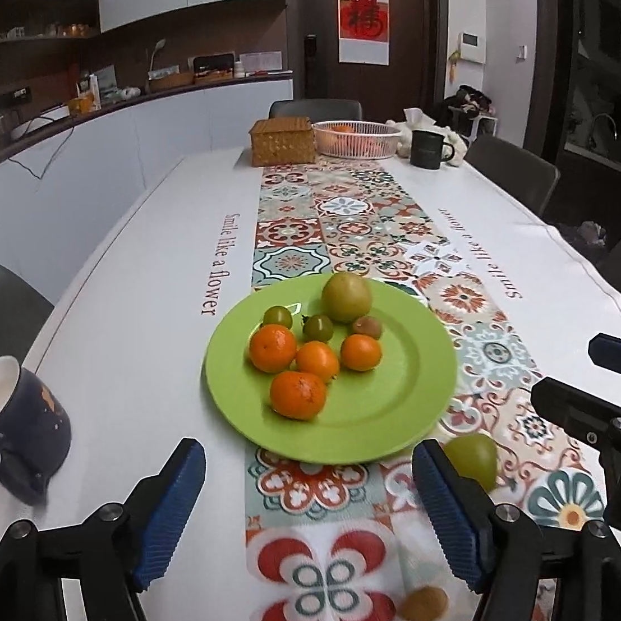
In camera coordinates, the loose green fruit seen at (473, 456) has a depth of 193 mm.
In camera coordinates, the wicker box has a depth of 715 mm.
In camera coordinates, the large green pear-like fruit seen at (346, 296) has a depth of 310 mm.
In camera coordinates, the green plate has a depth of 258 mm.
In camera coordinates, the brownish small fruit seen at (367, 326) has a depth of 303 mm.
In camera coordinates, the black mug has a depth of 718 mm.
